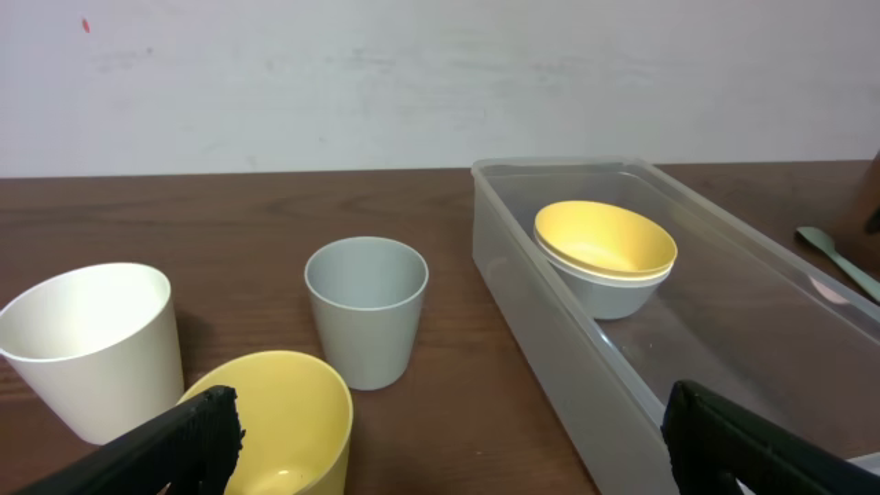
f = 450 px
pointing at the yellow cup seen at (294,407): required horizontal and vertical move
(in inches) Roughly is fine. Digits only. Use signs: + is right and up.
-3, -4
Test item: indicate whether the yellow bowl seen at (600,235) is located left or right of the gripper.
right
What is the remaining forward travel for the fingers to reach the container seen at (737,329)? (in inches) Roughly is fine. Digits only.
8
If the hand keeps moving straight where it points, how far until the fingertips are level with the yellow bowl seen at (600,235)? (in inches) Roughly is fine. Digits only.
12
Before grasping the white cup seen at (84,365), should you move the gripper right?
Nope
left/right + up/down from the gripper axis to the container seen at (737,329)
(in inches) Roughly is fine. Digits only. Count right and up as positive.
9, -5
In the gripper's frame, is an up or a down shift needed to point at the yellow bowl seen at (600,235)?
down
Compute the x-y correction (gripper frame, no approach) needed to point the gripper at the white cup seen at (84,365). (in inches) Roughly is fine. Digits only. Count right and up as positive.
-7, -3
